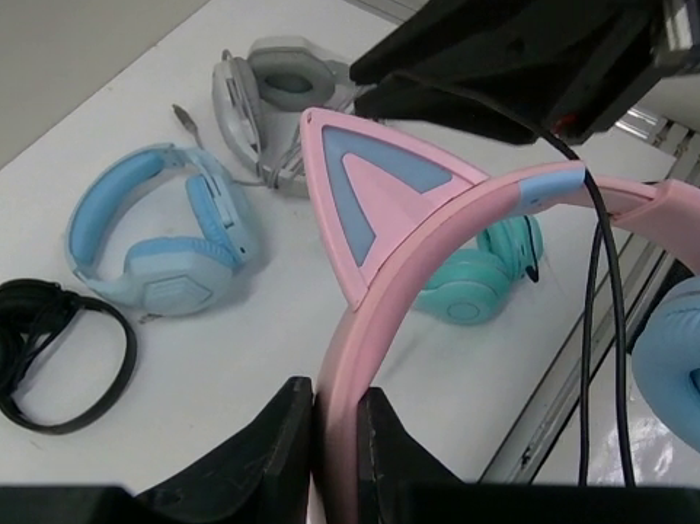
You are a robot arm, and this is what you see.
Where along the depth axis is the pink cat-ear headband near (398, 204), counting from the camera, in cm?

14.0 cm

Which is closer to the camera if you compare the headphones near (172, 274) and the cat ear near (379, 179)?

the cat ear

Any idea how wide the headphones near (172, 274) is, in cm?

18.2 cm

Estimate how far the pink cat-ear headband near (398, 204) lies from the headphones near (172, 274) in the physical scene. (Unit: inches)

17.8 in

